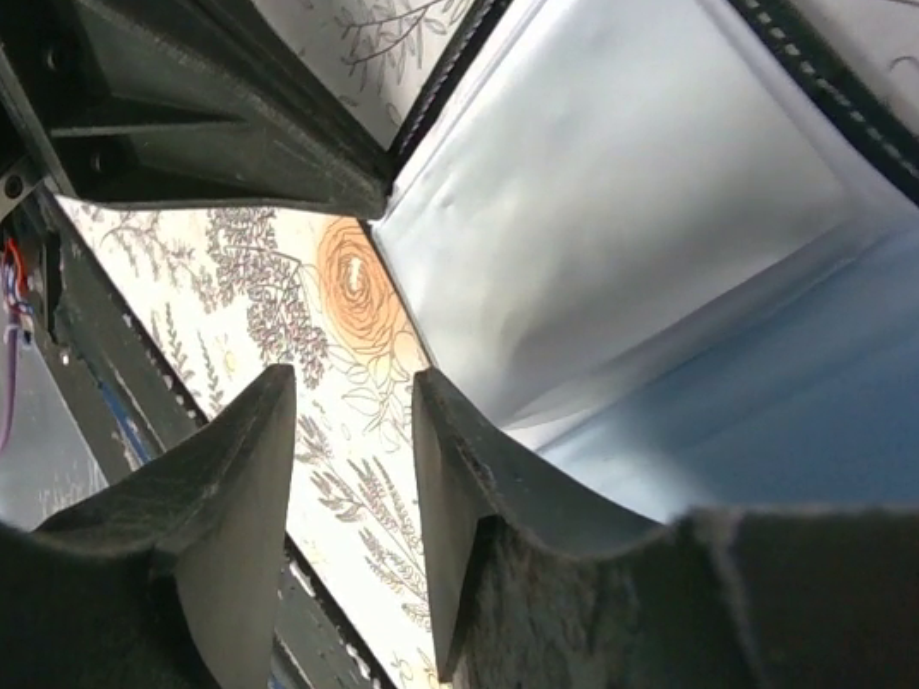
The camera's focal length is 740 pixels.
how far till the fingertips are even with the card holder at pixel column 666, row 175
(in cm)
1.2 centimeters
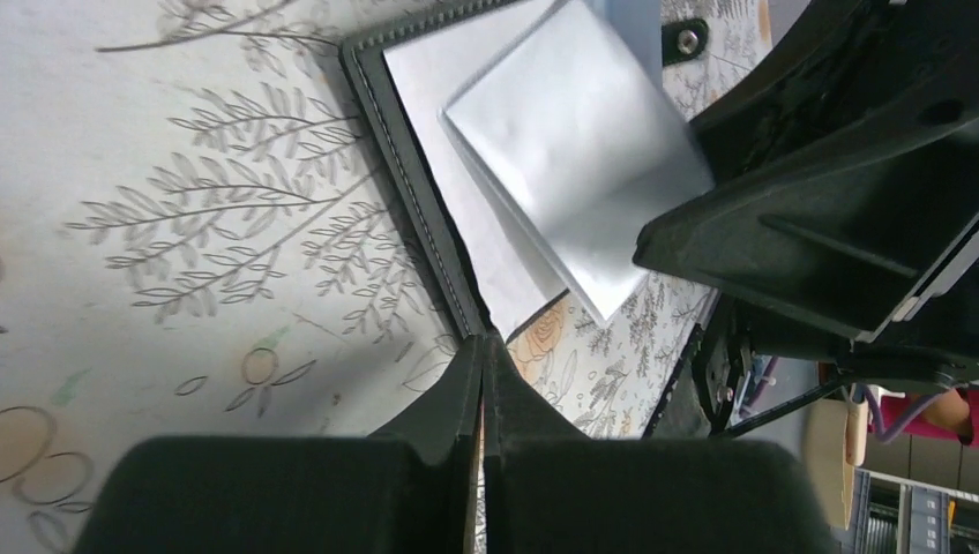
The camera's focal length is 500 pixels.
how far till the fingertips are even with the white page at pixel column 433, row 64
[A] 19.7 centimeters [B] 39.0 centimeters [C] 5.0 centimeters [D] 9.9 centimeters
[C]
